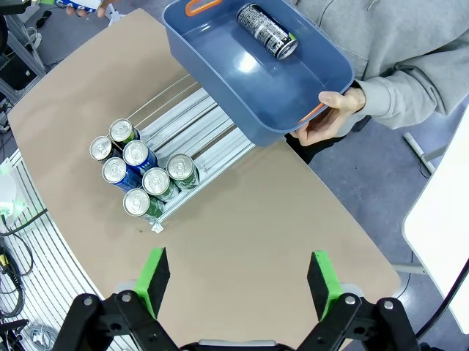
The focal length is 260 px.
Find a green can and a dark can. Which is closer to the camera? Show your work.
Green can: at (183, 171), depth ≈ 47.9 cm
Dark can: at (281, 43), depth ≈ 39.6 cm
Comparison: 39.6 < 47.9
Closer: dark can
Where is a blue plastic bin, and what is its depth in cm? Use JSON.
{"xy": [267, 94], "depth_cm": 43.2}
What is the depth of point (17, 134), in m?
0.62
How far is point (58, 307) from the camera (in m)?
0.65
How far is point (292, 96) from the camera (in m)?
0.43
